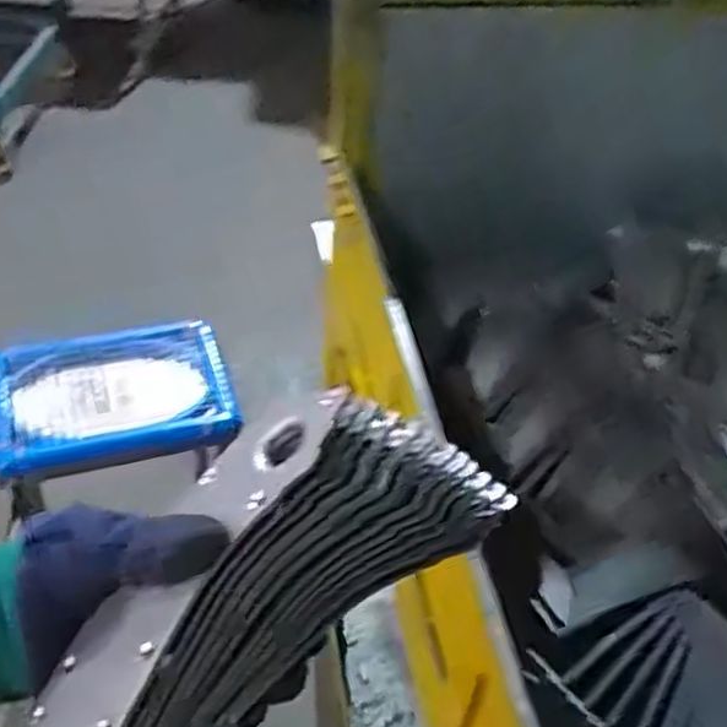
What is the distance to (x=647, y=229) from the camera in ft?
3.67

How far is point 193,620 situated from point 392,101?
86.1cm

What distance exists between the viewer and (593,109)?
1.05 meters

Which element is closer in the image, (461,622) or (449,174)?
(449,174)

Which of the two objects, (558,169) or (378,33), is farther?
(558,169)

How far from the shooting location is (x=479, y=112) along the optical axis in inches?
41.76

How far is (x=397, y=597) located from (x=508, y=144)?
2.327ft

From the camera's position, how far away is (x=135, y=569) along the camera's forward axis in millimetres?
327

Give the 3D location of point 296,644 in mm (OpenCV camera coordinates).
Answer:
(-29, 121, 352)

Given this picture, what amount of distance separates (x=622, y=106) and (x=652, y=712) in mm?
719

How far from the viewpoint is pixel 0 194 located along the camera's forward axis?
2.43 meters

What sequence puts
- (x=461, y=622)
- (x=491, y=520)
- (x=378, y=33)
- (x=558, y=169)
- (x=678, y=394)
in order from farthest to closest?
(x=461, y=622), (x=558, y=169), (x=378, y=33), (x=678, y=394), (x=491, y=520)

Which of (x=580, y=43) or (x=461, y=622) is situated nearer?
(x=580, y=43)

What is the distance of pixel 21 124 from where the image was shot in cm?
259.9

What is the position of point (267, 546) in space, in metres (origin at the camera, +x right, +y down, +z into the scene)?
(-0.039, 0.074, 0.332)

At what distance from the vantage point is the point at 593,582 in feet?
2.30

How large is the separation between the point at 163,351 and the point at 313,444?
925 millimetres

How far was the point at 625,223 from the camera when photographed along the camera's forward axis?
1.13 meters

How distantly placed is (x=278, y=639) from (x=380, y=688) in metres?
0.99

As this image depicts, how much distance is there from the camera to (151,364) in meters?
1.20

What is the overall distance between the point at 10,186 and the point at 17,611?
237.9 centimetres

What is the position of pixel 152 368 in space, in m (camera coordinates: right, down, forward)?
(-0.309, 0.007, 1.203)

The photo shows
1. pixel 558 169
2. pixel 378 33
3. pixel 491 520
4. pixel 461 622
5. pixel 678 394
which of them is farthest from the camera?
pixel 461 622
